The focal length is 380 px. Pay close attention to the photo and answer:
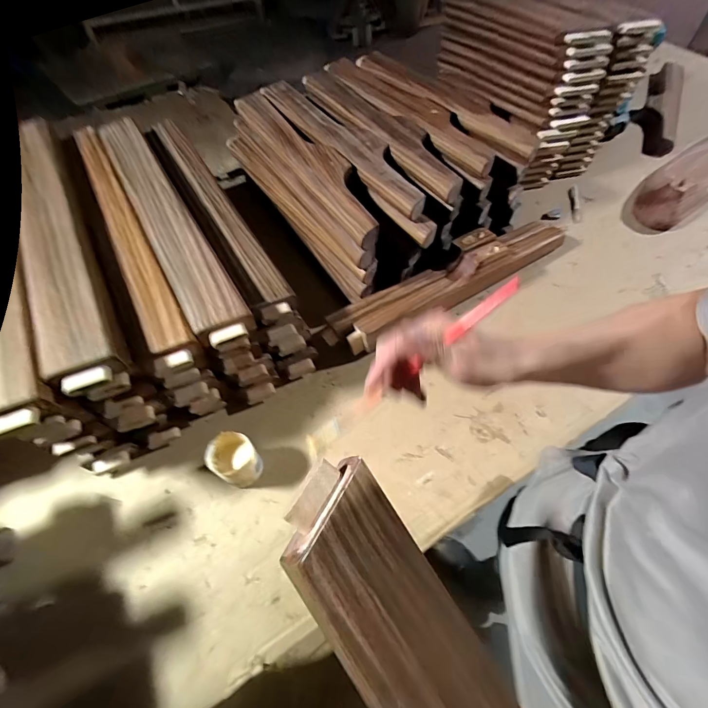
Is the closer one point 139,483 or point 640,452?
point 640,452

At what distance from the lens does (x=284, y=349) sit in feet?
2.14

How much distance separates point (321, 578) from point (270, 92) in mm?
1109

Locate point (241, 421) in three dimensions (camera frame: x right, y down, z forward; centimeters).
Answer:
(-19.4, 11.6, 65.7)

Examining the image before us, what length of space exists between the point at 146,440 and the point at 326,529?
490 millimetres

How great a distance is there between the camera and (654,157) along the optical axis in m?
1.12

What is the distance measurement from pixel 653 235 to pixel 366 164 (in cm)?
72.9

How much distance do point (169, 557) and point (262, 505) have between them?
0.466 ft

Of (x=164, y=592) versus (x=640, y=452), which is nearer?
(x=640, y=452)

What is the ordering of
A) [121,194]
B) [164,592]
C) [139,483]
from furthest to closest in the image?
1. [121,194]
2. [139,483]
3. [164,592]

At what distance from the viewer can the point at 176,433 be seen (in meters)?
0.63

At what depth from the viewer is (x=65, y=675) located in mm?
455

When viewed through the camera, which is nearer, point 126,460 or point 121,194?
point 126,460

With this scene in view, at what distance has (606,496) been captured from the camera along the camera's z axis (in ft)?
1.11

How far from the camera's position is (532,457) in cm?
60.8

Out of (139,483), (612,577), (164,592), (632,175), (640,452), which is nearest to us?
(612,577)

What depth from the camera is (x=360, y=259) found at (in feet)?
2.18

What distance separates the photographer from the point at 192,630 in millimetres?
484

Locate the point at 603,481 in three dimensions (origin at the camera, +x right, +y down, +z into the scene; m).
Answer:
(0.228, 0.117, 0.348)

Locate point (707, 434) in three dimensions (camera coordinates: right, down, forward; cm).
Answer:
(25.5, 5.8, 27.5)

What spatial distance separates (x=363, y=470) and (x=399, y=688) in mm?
128

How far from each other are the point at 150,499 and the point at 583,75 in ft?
3.88

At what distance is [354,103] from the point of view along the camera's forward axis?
0.93 metres
